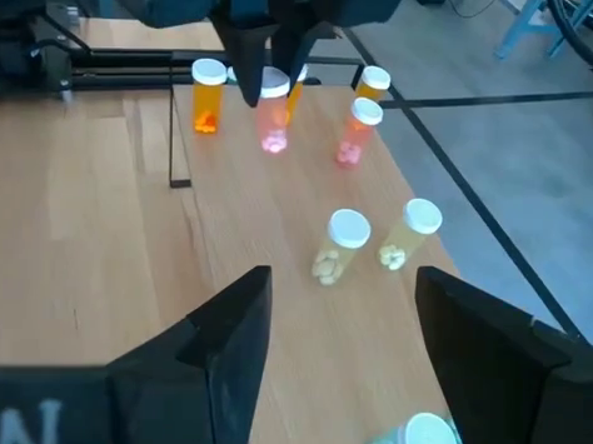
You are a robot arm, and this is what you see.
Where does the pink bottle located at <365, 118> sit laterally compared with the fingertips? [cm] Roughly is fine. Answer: Right 4 centimetres.
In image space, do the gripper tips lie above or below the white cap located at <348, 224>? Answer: Below.
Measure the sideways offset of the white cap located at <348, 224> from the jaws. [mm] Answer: Right 20 millimetres.
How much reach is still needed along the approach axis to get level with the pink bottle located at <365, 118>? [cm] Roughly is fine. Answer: 25 centimetres.
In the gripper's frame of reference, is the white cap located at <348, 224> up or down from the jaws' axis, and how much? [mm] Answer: Down 37 millimetres.
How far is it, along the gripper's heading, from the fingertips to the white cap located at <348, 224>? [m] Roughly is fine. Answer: 0.14 metres.
